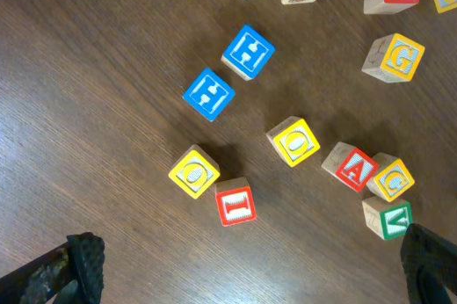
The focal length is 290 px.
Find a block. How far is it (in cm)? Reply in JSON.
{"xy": [291, 137], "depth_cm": 23.4}
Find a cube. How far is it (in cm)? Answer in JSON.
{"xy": [395, 56], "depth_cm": 23.2}
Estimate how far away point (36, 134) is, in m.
0.239
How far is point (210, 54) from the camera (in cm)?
24.5
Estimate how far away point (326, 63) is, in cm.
25.8
